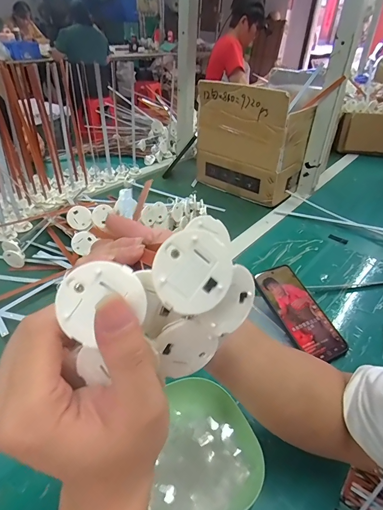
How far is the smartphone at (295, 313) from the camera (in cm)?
49.0
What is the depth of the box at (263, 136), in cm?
84.4
